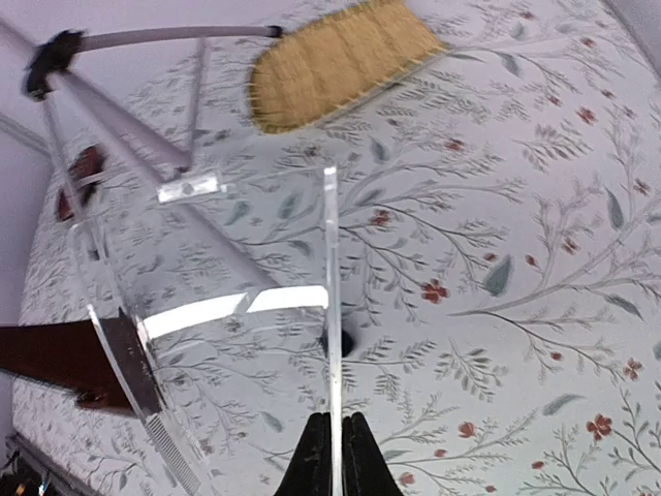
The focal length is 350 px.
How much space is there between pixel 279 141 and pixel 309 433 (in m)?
0.327

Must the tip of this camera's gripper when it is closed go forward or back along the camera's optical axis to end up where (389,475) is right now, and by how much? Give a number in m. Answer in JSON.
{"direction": "back", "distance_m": 0.032}

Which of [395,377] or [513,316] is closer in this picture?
[513,316]

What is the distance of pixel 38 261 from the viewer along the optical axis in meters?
0.561

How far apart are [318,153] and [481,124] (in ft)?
0.509

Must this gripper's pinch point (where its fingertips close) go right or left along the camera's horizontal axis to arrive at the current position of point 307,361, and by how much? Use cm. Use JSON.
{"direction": "left", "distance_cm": 2.1}

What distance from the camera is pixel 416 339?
244mm

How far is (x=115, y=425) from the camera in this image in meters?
0.338

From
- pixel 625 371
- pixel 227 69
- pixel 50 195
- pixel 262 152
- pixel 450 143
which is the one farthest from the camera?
pixel 50 195

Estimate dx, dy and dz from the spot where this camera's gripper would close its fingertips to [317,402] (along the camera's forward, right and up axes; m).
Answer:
(0.165, -0.013, -0.071)

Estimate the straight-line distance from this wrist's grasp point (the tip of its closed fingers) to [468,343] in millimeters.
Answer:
166

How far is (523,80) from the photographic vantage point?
0.271 meters

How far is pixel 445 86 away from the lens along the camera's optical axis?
0.987ft

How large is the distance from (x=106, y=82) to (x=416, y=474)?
790 millimetres

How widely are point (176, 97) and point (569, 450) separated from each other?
0.642 meters

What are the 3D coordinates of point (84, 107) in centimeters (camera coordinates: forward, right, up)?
(18.7, -17.0, 9.4)

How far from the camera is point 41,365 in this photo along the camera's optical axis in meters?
0.224

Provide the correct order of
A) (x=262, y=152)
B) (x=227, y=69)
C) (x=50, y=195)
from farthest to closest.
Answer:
(x=50, y=195), (x=227, y=69), (x=262, y=152)

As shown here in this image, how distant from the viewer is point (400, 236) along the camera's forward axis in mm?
275

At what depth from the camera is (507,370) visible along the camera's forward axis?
212 millimetres

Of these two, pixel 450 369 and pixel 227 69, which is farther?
pixel 227 69

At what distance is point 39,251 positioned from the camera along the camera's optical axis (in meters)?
0.573

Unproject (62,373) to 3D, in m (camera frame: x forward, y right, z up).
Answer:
(0.233, -0.238, -0.112)

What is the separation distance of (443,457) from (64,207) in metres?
0.716

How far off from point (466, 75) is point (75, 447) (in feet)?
2.239

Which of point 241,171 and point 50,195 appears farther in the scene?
point 50,195

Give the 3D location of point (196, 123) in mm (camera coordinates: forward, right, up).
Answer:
(438, -185, 167)
